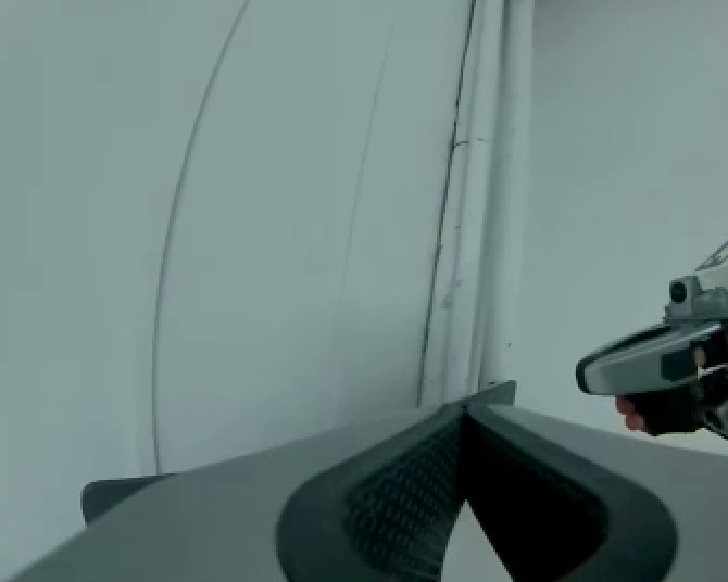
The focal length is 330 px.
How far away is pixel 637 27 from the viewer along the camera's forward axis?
25.62 inches

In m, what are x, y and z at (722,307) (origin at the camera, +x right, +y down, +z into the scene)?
(0.241, 0.019, 0.141)

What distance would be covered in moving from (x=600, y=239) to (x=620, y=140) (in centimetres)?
33.1

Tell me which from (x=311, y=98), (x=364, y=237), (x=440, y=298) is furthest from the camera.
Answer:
(x=440, y=298)

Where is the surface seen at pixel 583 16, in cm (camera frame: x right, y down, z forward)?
(74.8, -103.0, 77.9)

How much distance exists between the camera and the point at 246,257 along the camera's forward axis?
0.451 m

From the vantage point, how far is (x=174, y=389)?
40.6 centimetres

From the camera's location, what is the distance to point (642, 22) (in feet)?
2.094

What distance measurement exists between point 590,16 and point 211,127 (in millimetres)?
1325

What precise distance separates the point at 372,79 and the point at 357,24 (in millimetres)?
105

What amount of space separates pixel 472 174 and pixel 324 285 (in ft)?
1.260

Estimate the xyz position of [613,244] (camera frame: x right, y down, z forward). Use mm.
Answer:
(679, -120, 723)

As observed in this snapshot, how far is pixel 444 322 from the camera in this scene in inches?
26.25

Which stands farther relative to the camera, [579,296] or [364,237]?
[579,296]

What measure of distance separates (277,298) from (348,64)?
40.4 centimetres

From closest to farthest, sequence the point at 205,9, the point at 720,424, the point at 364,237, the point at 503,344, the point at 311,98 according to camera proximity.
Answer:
the point at 720,424 < the point at 205,9 < the point at 311,98 < the point at 364,237 < the point at 503,344

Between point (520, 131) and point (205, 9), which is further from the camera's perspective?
point (520, 131)

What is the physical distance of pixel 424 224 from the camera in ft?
2.217

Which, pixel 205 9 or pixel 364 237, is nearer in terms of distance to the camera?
pixel 205 9

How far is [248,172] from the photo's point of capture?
0.433 metres

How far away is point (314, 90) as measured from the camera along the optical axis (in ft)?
1.539

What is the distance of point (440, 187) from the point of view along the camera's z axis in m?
0.696

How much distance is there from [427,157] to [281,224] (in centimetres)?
36.0
